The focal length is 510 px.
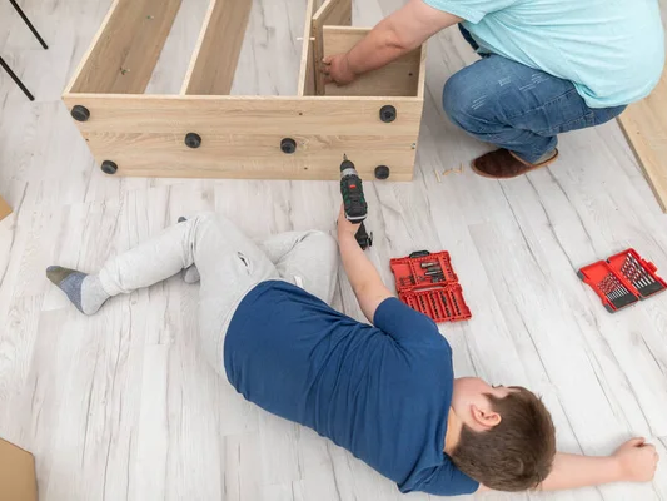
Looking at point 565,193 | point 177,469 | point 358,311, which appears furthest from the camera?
point 565,193

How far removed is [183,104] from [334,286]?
58 centimetres

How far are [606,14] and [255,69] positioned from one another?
43.1 inches

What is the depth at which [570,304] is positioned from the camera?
126cm

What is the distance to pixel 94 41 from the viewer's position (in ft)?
4.42

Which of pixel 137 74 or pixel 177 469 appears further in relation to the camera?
pixel 137 74

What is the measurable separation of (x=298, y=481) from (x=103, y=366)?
20.1 inches

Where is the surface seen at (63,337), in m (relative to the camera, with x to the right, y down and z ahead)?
(-0.63, 0.20, 1.20)

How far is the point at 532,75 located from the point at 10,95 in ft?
5.30

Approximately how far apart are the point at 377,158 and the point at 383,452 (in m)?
0.80

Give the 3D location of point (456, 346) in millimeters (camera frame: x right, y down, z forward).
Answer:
(285, 222, 1192)

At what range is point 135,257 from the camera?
118cm

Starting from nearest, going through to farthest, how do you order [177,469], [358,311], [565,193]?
[177,469], [358,311], [565,193]

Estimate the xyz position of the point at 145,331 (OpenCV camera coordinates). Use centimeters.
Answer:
(-44, 19, 121)

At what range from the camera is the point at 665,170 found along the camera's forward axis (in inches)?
58.8

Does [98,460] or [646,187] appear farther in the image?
[646,187]

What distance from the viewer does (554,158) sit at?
1528 millimetres

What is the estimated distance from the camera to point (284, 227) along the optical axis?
1.39 metres

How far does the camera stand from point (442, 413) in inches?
32.6

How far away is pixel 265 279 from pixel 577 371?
2.40 ft

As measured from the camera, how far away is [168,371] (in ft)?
3.80

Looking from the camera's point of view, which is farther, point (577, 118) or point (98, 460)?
point (577, 118)

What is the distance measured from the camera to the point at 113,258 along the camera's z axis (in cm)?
121
